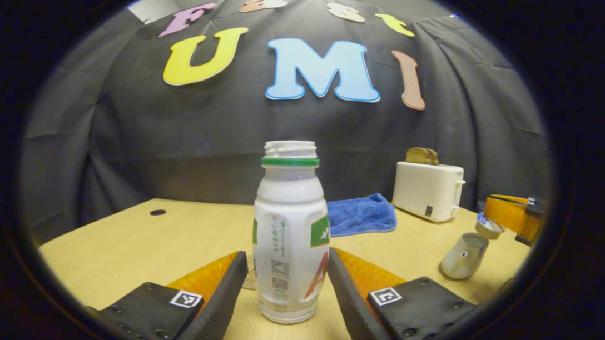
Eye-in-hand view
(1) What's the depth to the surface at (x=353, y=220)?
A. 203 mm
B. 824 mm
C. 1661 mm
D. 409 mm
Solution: D
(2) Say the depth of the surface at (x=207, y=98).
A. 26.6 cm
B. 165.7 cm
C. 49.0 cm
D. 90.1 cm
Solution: C
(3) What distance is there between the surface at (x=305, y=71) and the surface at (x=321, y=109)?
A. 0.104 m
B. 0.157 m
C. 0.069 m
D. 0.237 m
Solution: B
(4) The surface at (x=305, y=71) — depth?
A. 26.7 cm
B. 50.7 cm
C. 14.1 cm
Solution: B
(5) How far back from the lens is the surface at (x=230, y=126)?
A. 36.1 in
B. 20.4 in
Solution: B
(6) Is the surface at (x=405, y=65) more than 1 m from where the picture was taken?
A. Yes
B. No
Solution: B
